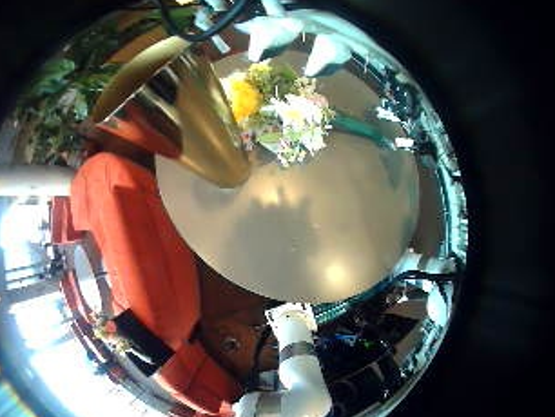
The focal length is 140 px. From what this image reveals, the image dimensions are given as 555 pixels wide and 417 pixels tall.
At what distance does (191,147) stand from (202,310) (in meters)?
1.291

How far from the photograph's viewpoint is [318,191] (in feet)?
1.053

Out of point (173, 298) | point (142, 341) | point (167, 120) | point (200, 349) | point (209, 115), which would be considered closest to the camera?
point (167, 120)

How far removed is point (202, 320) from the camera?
2.690ft

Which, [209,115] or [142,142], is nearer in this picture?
[142,142]

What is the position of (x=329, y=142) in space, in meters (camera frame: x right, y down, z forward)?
(0.138, -0.164, 0.338)

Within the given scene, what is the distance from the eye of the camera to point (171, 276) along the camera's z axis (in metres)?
0.552

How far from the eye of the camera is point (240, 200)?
30.0 centimetres

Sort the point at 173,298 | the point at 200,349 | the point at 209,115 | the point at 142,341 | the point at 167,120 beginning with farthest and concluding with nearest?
1. the point at 200,349
2. the point at 173,298
3. the point at 142,341
4. the point at 209,115
5. the point at 167,120

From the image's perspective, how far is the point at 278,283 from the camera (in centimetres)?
29.2

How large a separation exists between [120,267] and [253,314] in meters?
1.013

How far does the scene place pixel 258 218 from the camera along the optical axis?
30.0 cm

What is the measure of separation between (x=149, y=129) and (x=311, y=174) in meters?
0.305

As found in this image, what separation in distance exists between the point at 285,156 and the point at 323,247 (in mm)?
215

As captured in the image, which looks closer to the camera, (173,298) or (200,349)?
(173,298)

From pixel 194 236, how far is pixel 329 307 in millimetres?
462

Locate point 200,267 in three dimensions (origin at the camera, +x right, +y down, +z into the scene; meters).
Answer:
(-0.572, 0.456, 0.859)

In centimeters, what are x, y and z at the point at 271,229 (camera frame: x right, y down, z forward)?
(-1.3, 4.5, 30.1)

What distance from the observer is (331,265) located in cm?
30.9

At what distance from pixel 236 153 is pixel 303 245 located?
0.755ft

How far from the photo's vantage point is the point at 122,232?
1.168ft

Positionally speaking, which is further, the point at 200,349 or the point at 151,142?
the point at 200,349

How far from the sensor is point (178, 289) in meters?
0.583
